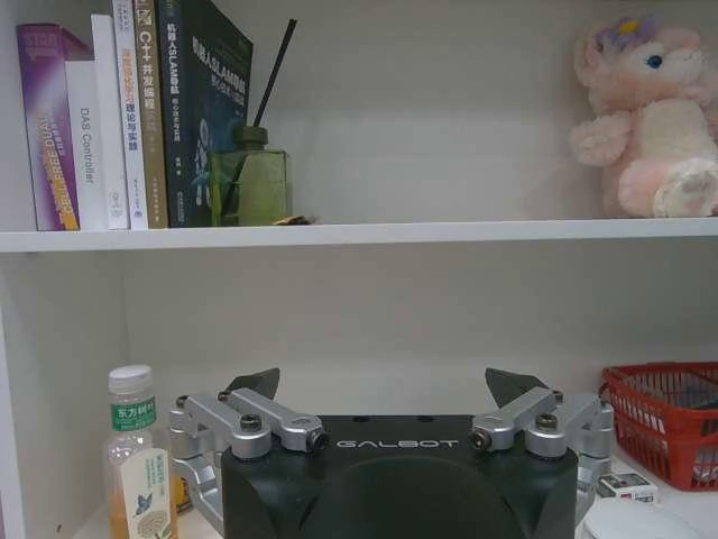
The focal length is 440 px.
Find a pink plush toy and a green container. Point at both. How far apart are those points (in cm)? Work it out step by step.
Pink plush toy: at (644, 72), depth: about 55.4 cm
Green container: at (250, 176), depth: about 51.6 cm
Gap across the image: about 50.7 cm
Depth gap = 55.4 - 51.6 = 3.8 cm
Total distance = sqrt(gap across the image^2 + depth gap^2) = sqrt(50.7^2 + 3.8^2) = 50.8 cm
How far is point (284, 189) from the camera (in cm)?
51.9
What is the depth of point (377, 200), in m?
0.65
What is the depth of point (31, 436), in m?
0.44
